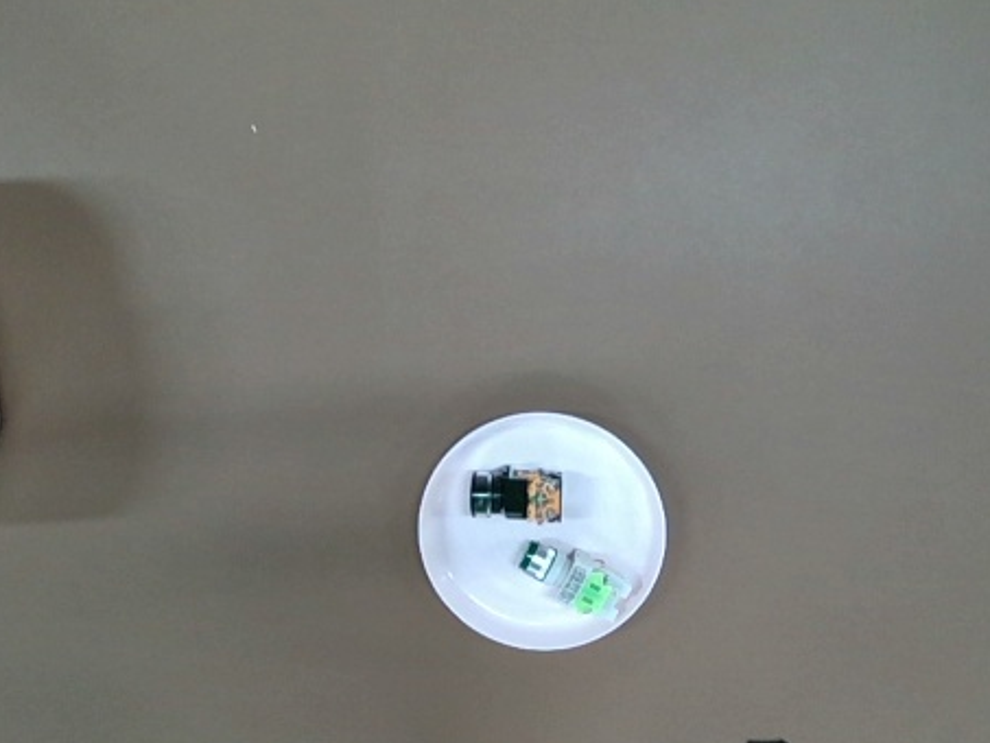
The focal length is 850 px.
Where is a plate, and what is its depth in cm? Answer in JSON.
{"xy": [613, 503], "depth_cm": 62.9}
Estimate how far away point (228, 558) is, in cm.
66.3
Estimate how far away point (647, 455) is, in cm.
62.8
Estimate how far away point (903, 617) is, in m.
0.642
